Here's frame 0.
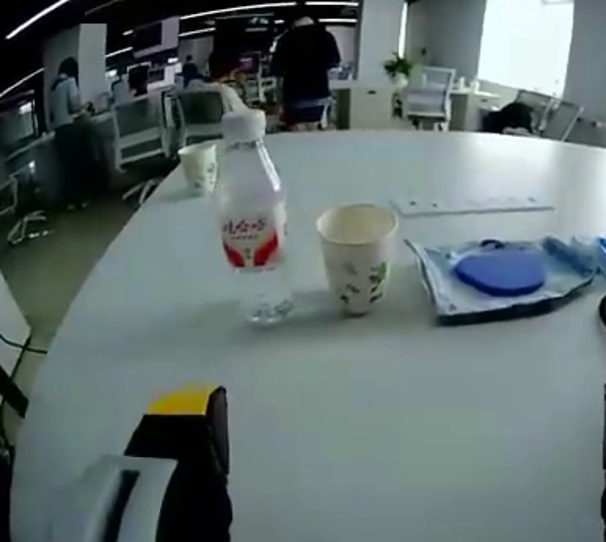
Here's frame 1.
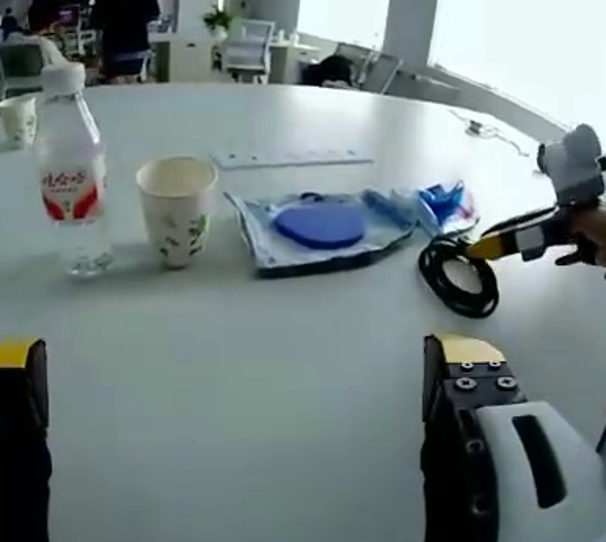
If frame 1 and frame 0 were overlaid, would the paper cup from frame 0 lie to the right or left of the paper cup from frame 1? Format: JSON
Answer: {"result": "right"}
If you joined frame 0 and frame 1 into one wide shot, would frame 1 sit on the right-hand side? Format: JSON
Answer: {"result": "yes"}
